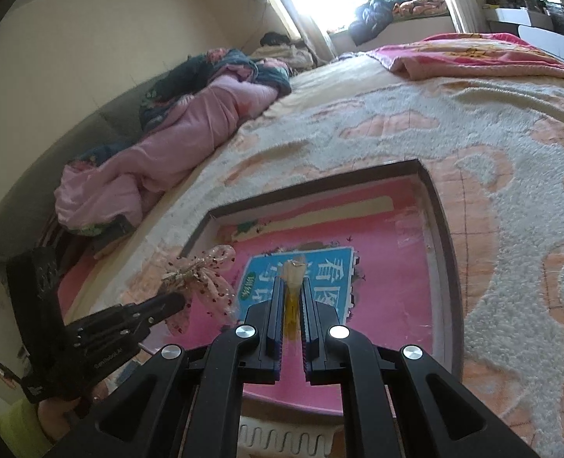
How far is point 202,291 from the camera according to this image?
20.1 cm

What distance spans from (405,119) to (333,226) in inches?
10.21

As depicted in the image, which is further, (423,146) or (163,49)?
(163,49)

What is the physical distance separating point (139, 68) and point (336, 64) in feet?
5.013

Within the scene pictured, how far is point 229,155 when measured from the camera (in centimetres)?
63.6

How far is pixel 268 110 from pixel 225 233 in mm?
745

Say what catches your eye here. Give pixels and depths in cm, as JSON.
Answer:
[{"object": "blue printed label", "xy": [332, 278], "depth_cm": 20.3}]

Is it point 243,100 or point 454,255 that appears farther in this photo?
point 243,100

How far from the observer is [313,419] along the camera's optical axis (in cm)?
10.2

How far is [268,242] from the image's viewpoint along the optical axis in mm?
285

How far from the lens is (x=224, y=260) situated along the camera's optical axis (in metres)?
0.223

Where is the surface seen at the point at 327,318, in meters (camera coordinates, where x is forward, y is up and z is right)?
(0.087, -0.035, 0.017)

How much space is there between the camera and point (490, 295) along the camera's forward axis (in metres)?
0.120

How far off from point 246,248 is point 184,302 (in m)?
0.120

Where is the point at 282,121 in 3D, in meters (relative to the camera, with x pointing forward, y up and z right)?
(0.652, 0.317, 0.000)

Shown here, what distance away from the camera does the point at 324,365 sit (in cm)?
6.3

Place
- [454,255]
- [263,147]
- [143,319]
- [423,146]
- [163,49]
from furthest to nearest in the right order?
[163,49]
[263,147]
[423,146]
[143,319]
[454,255]

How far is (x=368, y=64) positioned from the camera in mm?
842
